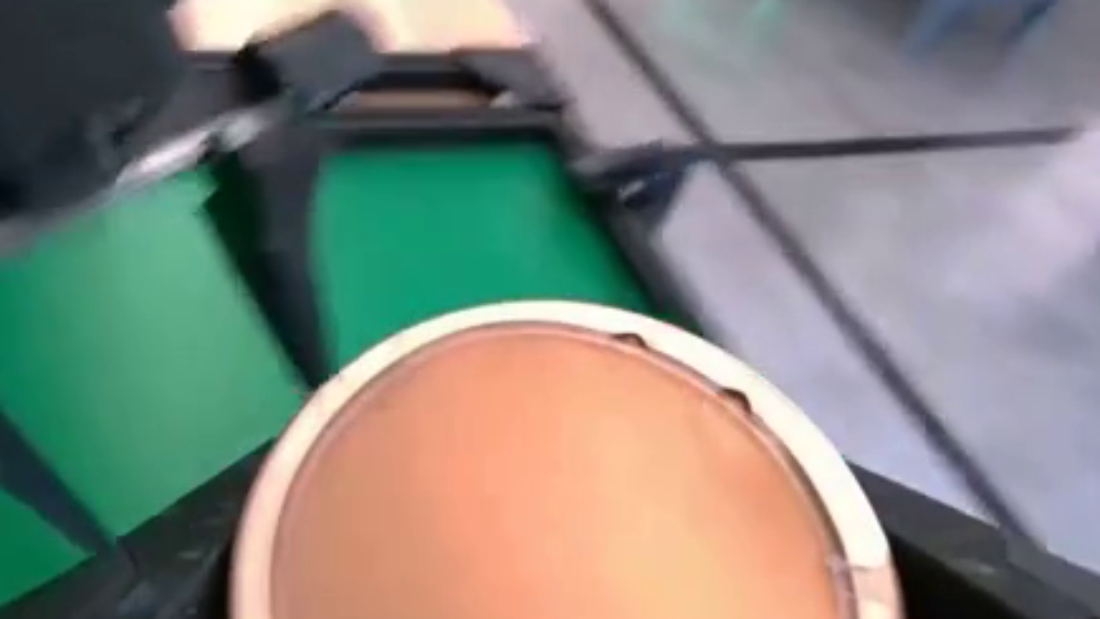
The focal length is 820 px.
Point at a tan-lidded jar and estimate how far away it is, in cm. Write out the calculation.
Location: (567, 594)
Opposite edges: (236, 550), (888, 550)
Apparent size = 888 - 236 = 652 px
Physical size ≈ 6.1 cm
Distance = focal length × physical size / apparent size = 820 × 6.1 / 652 = 7.7 cm
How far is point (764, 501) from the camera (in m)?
0.082
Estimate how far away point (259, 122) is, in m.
0.209
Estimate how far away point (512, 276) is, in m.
0.436
